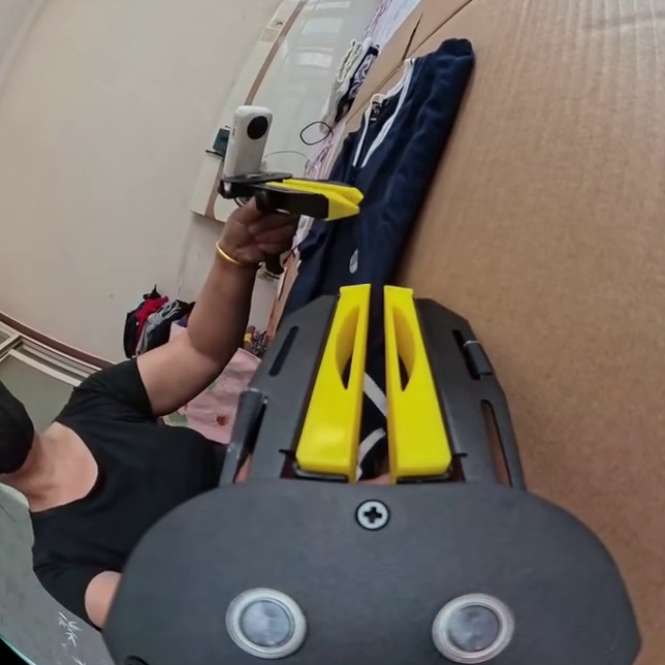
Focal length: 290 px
Camera distance of the surface at <329, 259>? Answer: 492 mm.
Work out how far the surface at <221, 389> is from the surface at <498, 124>. Answer: 1949 mm.
Measure how much further back the surface at <221, 389> is relative to the surface at <498, 124>. Answer: 1674 mm.
